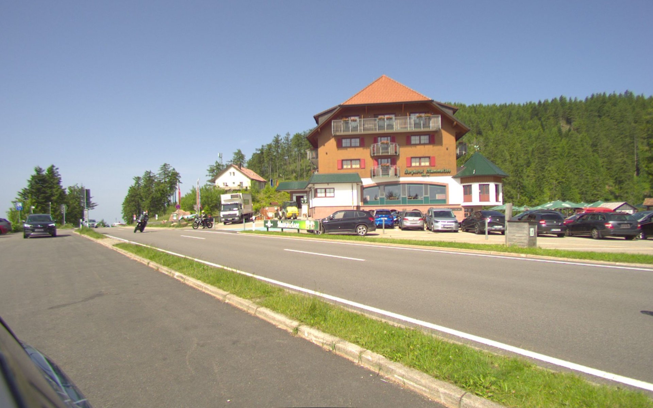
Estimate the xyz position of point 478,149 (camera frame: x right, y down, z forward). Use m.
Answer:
(20.86, -6.89, 45.13)

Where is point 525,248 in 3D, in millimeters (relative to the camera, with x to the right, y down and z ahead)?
(6320, 1373, 10510)

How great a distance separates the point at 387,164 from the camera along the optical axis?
43750 mm

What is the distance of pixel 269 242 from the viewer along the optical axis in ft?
54.2

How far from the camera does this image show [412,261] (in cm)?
925

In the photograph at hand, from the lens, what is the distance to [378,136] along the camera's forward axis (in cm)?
4566

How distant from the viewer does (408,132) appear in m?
45.1

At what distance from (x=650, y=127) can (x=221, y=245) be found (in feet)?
195

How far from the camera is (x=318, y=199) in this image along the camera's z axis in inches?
1776

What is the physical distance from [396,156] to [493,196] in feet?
42.2

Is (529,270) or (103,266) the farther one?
(103,266)

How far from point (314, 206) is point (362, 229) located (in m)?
25.2

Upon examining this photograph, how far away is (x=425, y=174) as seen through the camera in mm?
44518

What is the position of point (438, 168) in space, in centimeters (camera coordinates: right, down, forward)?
(1540, -437, 4446)

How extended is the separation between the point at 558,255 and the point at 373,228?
11682mm

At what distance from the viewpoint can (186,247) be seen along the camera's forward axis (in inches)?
572

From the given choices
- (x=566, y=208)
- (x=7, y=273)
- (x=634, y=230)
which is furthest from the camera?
(x=566, y=208)

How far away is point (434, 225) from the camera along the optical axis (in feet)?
80.7

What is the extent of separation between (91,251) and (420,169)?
3877 centimetres

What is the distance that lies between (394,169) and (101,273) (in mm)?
39059

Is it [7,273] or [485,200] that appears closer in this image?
[7,273]

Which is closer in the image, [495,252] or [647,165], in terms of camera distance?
[495,252]

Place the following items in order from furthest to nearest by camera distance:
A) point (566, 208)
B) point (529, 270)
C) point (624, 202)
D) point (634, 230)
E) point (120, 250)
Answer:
point (566, 208) → point (624, 202) → point (634, 230) → point (120, 250) → point (529, 270)
